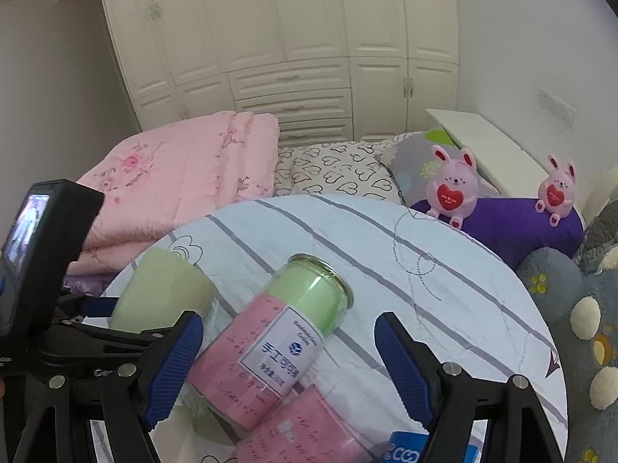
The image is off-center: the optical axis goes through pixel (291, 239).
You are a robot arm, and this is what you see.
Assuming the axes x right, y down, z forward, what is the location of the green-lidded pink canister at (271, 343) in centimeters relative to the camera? (-1.1, 6.3, 16.5)
